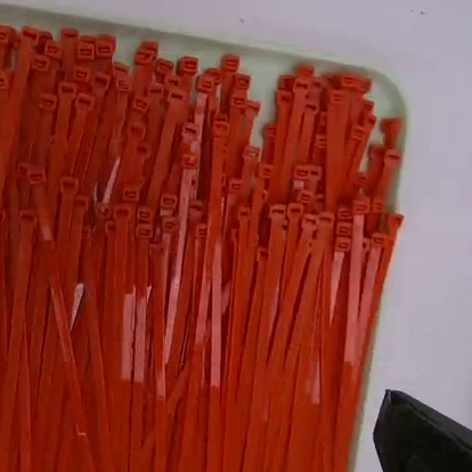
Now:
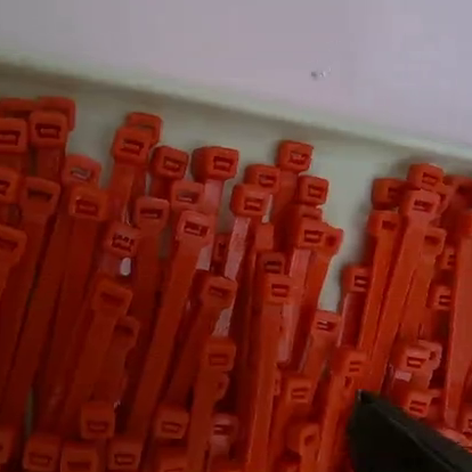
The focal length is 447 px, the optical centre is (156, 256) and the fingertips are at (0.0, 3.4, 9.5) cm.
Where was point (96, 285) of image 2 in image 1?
[128, 125]
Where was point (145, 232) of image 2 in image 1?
[152, 100]
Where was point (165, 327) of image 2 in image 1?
[163, 148]
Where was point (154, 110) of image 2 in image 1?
[155, 39]
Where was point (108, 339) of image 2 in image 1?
[135, 153]
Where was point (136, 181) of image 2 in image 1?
[147, 75]
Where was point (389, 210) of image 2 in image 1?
[285, 91]
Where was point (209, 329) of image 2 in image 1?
[187, 149]
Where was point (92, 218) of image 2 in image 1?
[126, 90]
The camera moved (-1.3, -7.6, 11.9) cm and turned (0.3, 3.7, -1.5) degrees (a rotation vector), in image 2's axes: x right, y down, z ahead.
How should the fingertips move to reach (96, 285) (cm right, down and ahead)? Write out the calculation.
In image 1: (128, 125)
Lens distortion: small
Corrected for the turn = (128, 125) rotated by (-0.3, -3.7, 1.5) degrees = (102, 126)
Shift in y = 126 - 285 = -159 px
Pixels from centre = 126 - 256 = -130 px
Depth = (focal length * move down - pixels from centre * move ahead) / shift = (447 * (-7.6) - (-130) * 11.9) / (-159) = (-3397.2 - (-1547)) / (-159) = -1850.2 / (-159) = 11.6 cm
Right of the camera = (x - centre x) * depth / focal length = (96 - 156) * 11.6 / 447 = -1.6 cm
Down from the camera = (y - centre y) * depth / focal length = (285 - 256) * 11.6 / 447 = 0.8 cm
From the fingertips = (right, down, depth) - fingertips = (-1.6, 0.8, 11.6) - (0.0, 3.4, 9.5) = (-1.6, -2.6, 2.1) cm
Between the fingers? no
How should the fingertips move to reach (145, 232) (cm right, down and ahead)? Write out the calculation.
In image 1: (152, 100)
Lens distortion: small
Corrected for the turn = (152, 100) rotated by (-0.3, -3.7, 1.5) degrees = (127, 102)
Shift in y = 102 - 232 = -130 px
Pixels from centre = 102 - 256 = -154 px
Depth = (focal length * move down - pixels from centre * move ahead) / shift = (447 * (-7.6) - (-154) * 11.9) / (-130) = (-3397.2 - (-1832.6)) / (-130) = -1564.6 / (-130) = 12.0 cm
Right of the camera = (x - centre x) * depth / focal length = (145 - 156) * 12.0 / 447 = -0.3 cm
Down from the camera = (y - centre y) * depth / focal length = (232 - 256) * 12.0 / 447 = -0.6 cm
From the fingertips = (right, down, depth) - fingertips = (-0.3, -0.6, 12.0) - (0.0, 3.4, 9.5) = (-0.3, -4.0, 2.5) cm
Between the fingers? no
